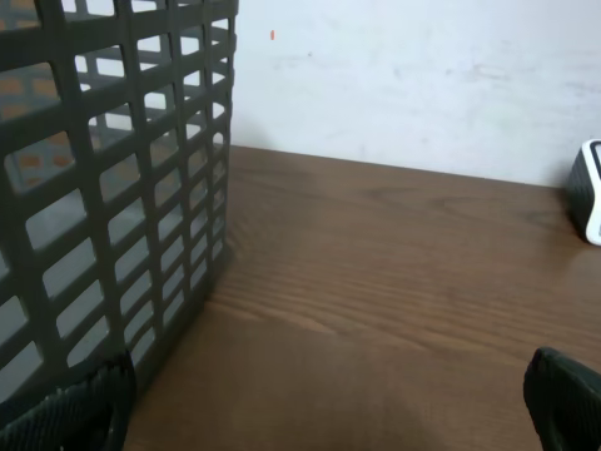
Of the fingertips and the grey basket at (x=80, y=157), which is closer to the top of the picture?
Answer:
The grey basket at (x=80, y=157).
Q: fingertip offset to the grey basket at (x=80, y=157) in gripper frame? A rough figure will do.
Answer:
9 cm to the left, 3 cm up, 7 cm forward.
